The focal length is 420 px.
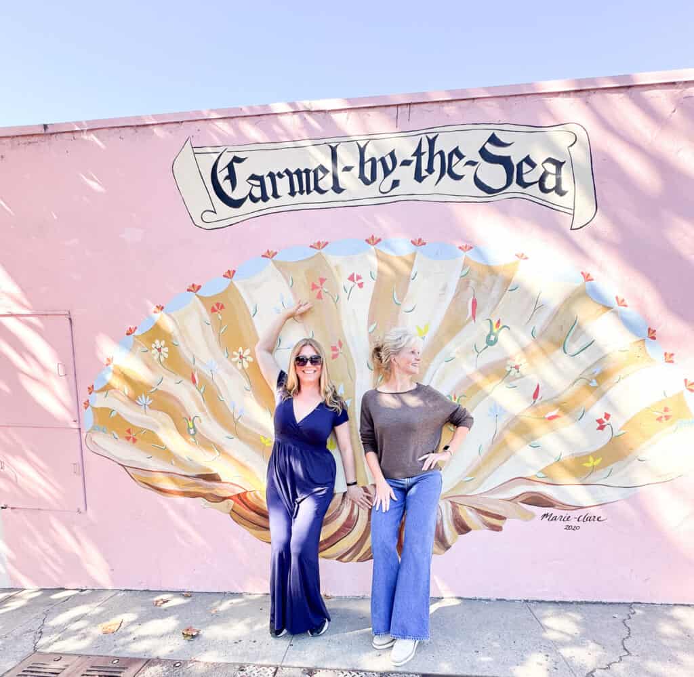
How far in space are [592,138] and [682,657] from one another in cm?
321

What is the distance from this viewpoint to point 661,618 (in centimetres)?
273

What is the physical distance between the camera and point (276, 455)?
283cm

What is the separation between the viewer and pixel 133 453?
3.20 m

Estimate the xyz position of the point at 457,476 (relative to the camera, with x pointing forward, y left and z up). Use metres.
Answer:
(2.96, -0.79, -0.98)

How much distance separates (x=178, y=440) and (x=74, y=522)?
1107mm

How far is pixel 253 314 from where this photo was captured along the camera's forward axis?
304cm

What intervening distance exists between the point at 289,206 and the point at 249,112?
71 cm

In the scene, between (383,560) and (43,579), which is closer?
(383,560)

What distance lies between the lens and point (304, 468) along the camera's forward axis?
2.75 metres

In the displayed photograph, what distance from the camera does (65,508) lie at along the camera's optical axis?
3.26m

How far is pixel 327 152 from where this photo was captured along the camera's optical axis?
294cm

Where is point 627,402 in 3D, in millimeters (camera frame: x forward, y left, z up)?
(2842, -1915, -435)

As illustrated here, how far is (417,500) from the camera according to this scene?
8.52ft

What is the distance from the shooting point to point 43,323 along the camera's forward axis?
322 centimetres

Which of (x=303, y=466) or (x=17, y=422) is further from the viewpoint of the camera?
(x=17, y=422)

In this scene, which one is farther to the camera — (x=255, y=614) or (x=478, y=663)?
(x=255, y=614)

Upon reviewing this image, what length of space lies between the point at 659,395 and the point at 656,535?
0.97 m

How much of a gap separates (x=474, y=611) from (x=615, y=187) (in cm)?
303

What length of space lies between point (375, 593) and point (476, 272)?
218 centimetres

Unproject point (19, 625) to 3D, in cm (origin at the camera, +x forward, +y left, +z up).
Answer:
(287, 226, -198)
